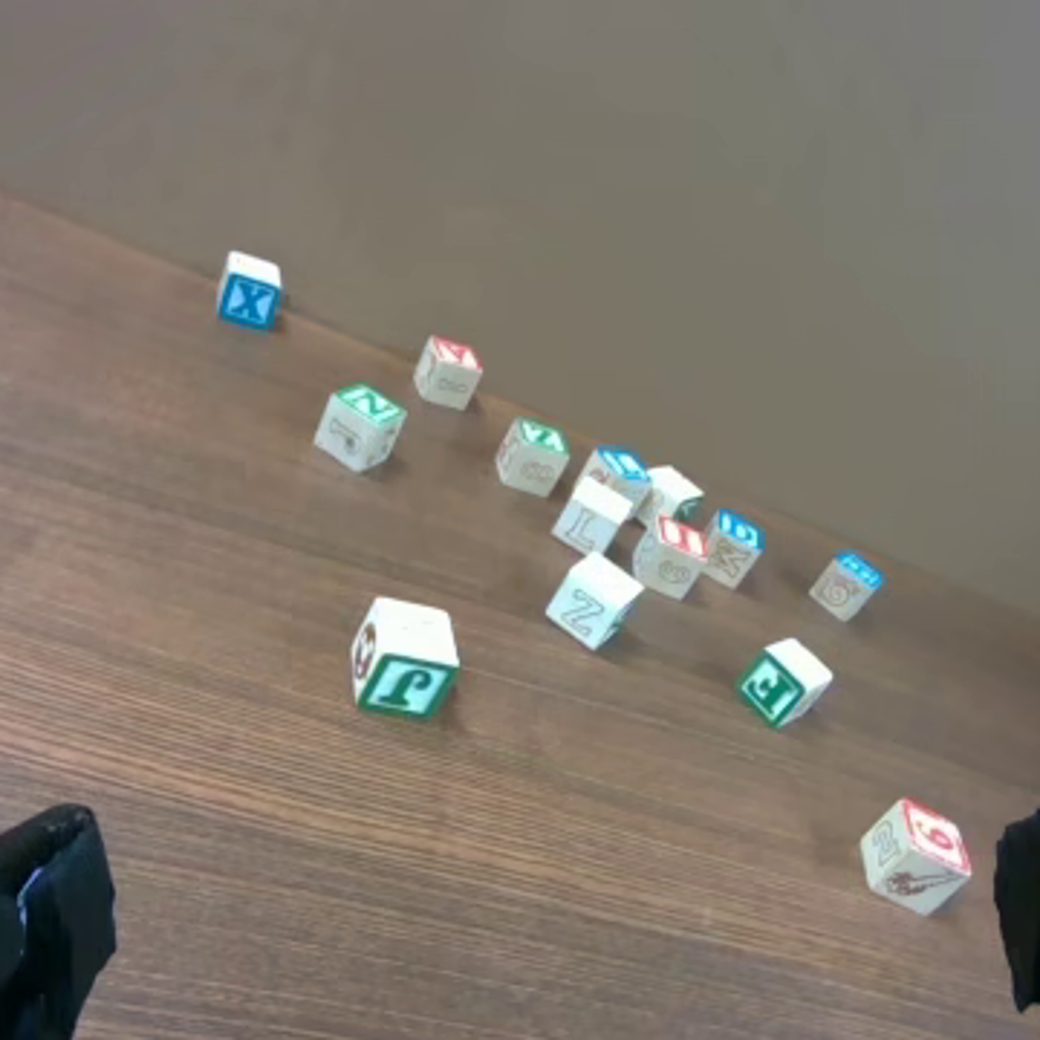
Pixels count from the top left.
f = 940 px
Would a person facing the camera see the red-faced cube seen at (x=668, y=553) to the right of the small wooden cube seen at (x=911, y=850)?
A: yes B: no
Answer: A: yes
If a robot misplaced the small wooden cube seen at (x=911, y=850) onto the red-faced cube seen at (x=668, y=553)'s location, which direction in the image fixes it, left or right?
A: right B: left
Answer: A: right
